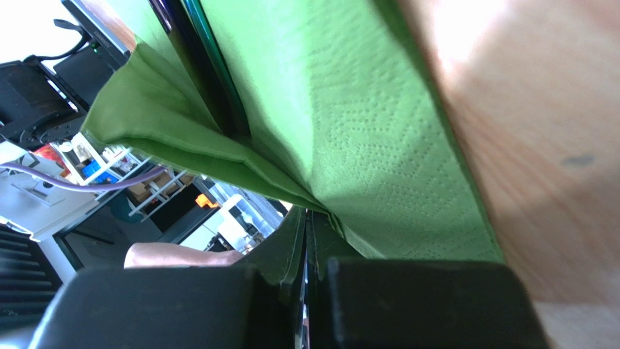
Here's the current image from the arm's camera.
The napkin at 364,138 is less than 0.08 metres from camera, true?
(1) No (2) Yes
2
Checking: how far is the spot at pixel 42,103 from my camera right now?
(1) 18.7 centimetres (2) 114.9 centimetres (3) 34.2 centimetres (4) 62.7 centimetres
3
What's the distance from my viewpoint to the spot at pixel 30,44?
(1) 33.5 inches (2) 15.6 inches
2
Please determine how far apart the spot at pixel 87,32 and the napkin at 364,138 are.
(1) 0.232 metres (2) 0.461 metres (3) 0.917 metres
2
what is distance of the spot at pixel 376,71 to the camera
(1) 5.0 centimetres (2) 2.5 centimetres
1
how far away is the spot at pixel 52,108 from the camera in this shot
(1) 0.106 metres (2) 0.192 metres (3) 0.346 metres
3
